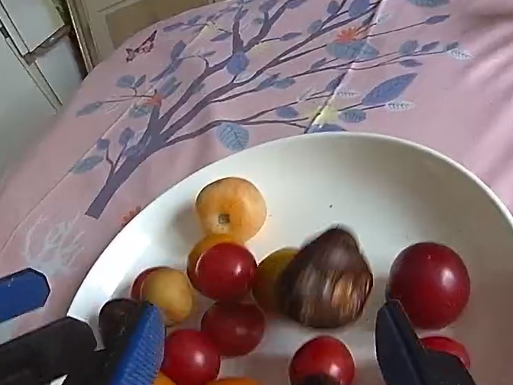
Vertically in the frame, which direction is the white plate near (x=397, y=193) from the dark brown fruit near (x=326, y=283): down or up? up
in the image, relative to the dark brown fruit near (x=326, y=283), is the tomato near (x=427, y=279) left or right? right
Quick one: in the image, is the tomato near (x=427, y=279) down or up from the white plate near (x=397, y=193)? down
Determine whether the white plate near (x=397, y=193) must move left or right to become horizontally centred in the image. left
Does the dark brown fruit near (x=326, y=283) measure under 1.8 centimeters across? no
